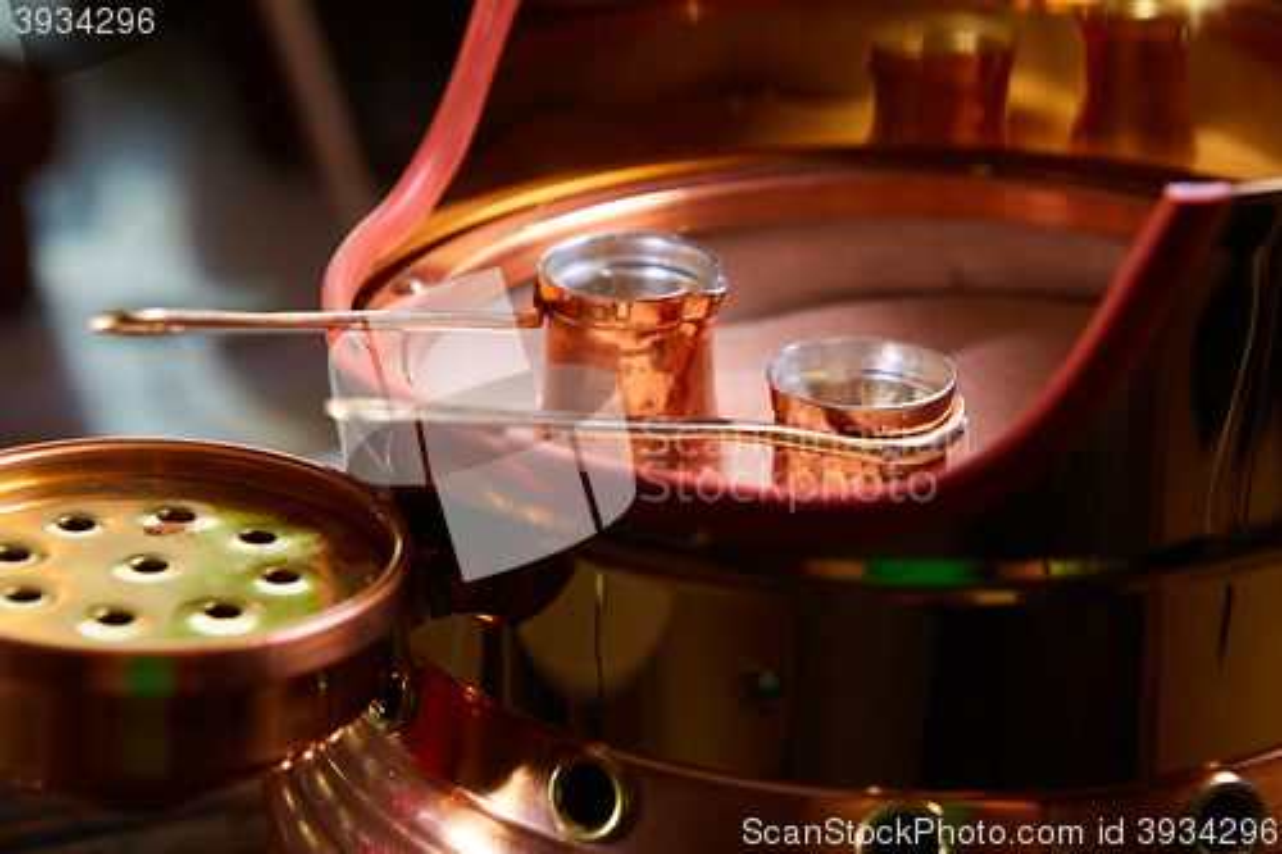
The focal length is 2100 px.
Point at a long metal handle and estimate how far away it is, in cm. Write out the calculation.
Location: (665, 429)
Edges: (326, 409), (952, 444)
Apparent size = √((952 - 326)² + (444 - 409)²) = 627 px
True size ≈ 21.0 cm
Depth = focal length × true size / apparent size = 2100 × 21.0 / 627 = 70.3 cm
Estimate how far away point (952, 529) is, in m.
0.65
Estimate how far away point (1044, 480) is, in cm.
64.9
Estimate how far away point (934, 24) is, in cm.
103.1
